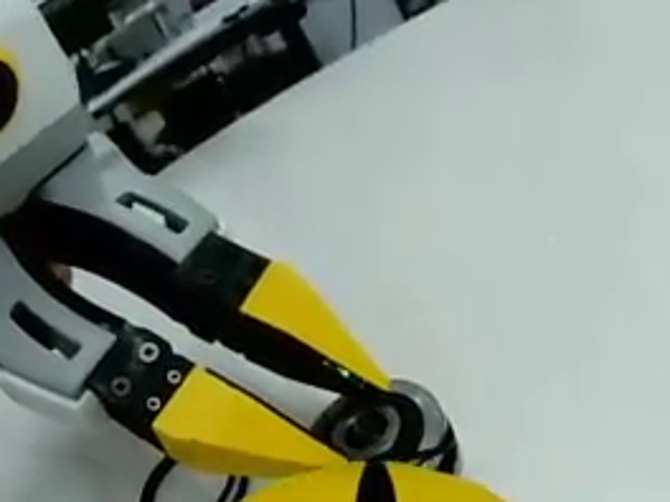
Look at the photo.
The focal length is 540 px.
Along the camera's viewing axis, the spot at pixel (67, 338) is 5.1in out.
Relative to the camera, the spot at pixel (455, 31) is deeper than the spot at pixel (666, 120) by 12.3in.
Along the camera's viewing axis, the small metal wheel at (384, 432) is 5.4in out.
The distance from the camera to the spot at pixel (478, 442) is 5.7in.
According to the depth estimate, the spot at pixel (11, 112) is 5.0in from the camera.
